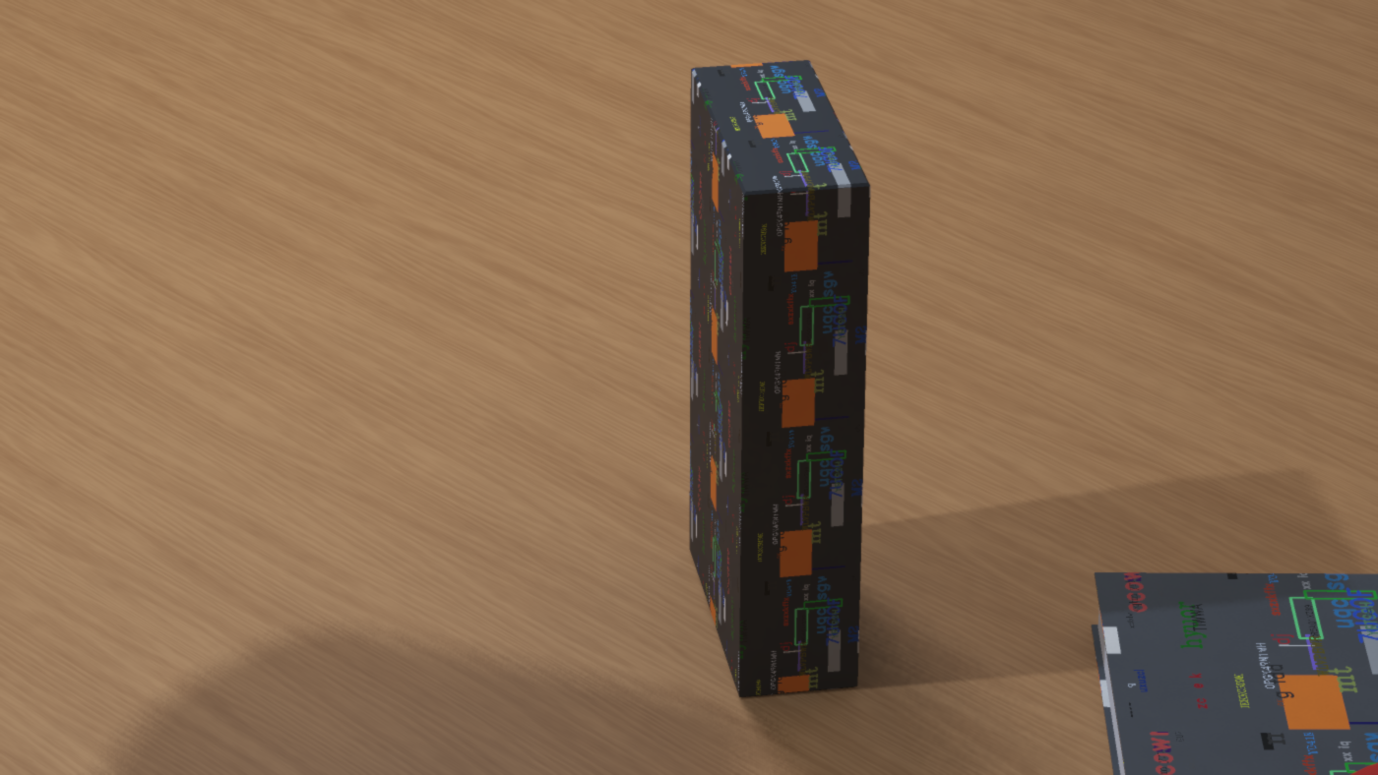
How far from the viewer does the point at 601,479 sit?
138.3 centimetres

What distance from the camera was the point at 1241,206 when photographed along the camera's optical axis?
5.153 feet

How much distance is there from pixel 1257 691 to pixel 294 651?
0.301 meters

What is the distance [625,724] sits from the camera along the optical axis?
1.251 metres

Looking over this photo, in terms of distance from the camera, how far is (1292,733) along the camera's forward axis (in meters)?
1.210

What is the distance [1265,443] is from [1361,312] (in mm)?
109

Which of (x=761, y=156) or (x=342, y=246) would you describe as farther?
(x=342, y=246)

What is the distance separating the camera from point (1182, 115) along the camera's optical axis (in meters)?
1.644

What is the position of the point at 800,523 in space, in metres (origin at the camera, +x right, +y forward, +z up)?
(0.034, 1.237, -0.041)

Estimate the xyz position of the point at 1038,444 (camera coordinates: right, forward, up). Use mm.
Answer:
(120, 1406, -19)

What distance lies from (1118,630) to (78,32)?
0.638 metres

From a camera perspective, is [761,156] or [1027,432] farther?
[1027,432]

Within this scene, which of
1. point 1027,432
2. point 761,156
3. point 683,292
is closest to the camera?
point 761,156

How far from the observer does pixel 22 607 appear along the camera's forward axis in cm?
131.0

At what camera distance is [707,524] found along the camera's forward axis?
1.299 m

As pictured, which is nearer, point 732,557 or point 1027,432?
point 732,557

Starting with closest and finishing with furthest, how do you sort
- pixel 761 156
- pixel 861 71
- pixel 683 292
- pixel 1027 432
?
1. pixel 761 156
2. pixel 1027 432
3. pixel 683 292
4. pixel 861 71

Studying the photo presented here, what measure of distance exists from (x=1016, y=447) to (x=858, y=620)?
0.545 feet

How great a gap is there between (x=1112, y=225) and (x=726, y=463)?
13.78 inches

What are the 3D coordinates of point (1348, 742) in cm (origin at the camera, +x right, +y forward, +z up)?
(19.5, 120.6, -10.5)

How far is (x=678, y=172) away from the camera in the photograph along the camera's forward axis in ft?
5.236

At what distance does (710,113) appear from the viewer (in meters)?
1.230

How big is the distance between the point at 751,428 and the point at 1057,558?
0.537 ft
